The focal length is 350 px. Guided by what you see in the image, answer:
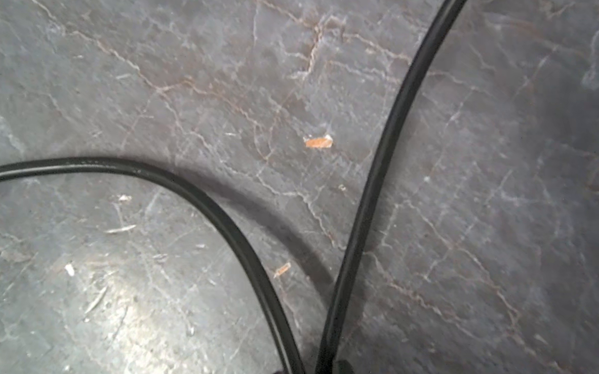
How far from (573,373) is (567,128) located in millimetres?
66

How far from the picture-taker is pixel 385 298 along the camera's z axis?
0.334 ft

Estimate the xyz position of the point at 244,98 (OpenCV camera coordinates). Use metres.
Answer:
(-0.018, -0.026, 0.113)

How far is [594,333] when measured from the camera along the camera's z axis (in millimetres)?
95

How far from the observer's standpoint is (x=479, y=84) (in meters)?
0.106

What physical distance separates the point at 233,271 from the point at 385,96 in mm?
70

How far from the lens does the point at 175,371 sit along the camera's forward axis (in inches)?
4.15

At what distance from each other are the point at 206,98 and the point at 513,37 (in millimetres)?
98

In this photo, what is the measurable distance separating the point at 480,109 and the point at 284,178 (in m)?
0.063

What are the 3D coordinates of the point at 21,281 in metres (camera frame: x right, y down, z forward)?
(-0.091, 0.029, 0.113)

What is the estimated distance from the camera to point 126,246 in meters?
0.111

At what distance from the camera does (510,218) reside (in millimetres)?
101

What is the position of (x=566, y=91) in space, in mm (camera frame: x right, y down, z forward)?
(80, -26, 103)

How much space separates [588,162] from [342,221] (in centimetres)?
7.4

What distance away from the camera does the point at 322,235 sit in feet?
0.346

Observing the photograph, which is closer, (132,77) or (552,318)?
(552,318)

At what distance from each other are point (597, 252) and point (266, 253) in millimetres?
97

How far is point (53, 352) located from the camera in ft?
0.360

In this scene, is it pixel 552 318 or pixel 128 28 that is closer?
pixel 552 318

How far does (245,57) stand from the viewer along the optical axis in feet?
0.374
